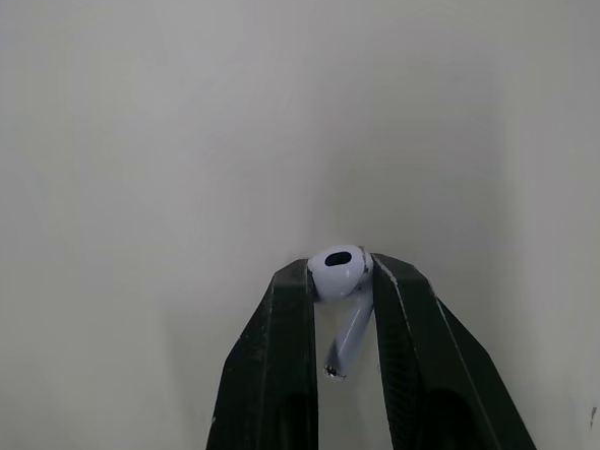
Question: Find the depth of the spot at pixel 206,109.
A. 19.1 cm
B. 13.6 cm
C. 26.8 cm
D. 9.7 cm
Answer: D

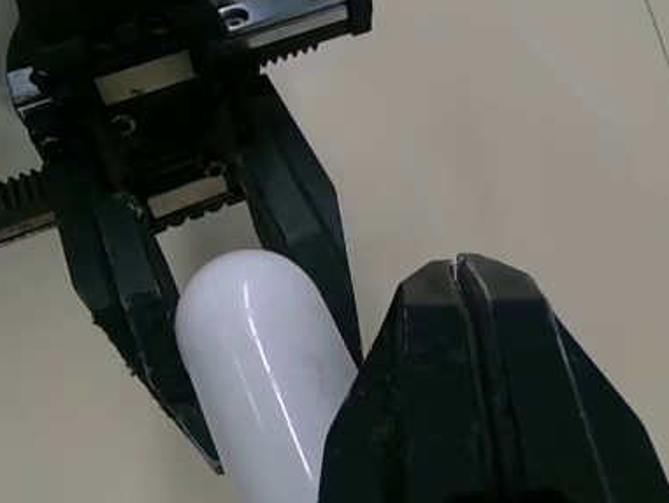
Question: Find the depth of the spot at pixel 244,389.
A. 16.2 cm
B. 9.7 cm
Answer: B

